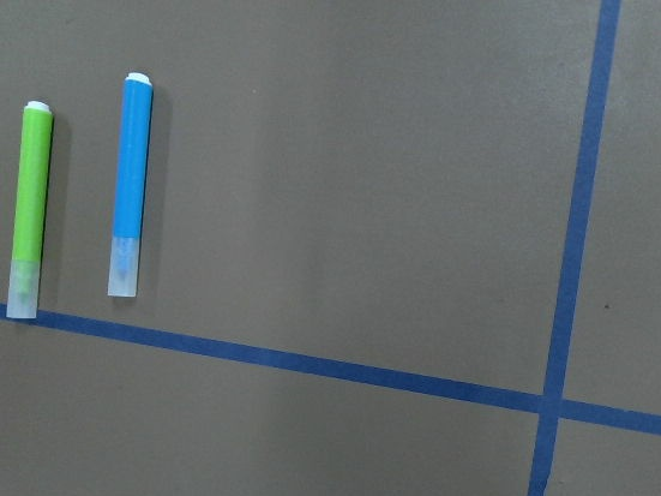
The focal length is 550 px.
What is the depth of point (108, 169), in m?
0.341
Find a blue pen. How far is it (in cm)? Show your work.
Location: (137, 89)
Endpoints: (121, 295), (139, 74)
Size in the image = sqrt((139 - 121)^2 + (295 - 74)^2) = 222 px
Actual size ≈ 13.2 cm
Distance from the camera = focal length * actual size / size in the image = 550 * 13.2 / 222 = 32.7 cm
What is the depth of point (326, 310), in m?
0.316
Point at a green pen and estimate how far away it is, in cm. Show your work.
Location: (38, 119)
Endpoints: (21, 317), (39, 103)
Size in the image = sqrt((39 - 21)^2 + (317 - 103)^2) = 215 px
Actual size ≈ 13.1 cm
Distance from the camera = focal length * actual size / size in the image = 550 * 13.1 / 215 = 33.5 cm
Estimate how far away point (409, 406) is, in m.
0.306
